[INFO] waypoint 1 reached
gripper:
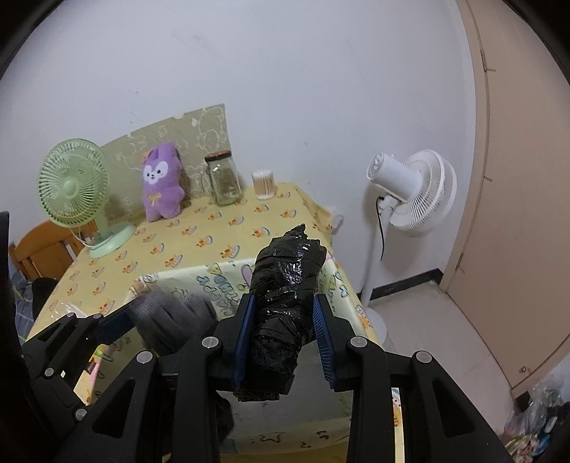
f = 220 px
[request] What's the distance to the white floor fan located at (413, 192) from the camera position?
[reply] 55.4 centimetres
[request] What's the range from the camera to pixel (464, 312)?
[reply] 90.2 centimetres
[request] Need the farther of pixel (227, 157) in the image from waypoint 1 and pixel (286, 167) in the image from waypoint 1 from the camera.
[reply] pixel (286, 167) in the image from waypoint 1
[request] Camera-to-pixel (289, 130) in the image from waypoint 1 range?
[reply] 61.0 centimetres
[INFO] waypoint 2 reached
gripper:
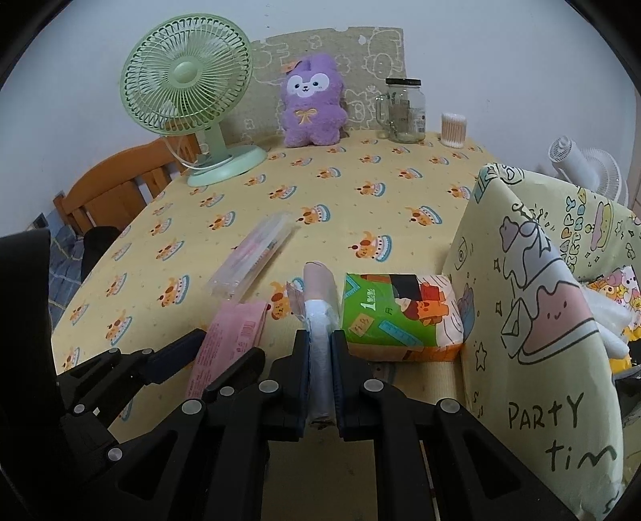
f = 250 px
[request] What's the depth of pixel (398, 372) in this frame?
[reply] 13.5 centimetres
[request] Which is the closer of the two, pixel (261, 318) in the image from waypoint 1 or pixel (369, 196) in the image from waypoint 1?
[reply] pixel (261, 318) in the image from waypoint 1
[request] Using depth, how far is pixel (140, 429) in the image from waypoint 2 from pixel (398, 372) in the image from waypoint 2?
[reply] 18.5 centimetres
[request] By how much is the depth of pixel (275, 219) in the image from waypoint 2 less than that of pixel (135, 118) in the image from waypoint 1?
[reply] 24.7 centimetres
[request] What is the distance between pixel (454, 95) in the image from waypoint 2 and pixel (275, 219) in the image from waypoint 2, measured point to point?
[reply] 57.4 centimetres
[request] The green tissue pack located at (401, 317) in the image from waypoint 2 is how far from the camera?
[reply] 13.5 centimetres
